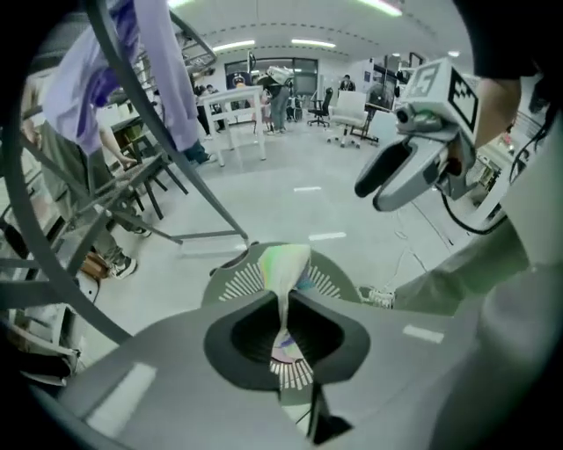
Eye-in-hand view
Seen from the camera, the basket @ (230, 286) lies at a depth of 325mm.
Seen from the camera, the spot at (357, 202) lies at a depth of 880mm.
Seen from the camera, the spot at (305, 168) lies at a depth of 1253mm.
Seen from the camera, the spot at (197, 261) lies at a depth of 623mm.
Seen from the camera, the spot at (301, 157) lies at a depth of 1452mm.
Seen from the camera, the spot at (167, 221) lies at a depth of 846mm.
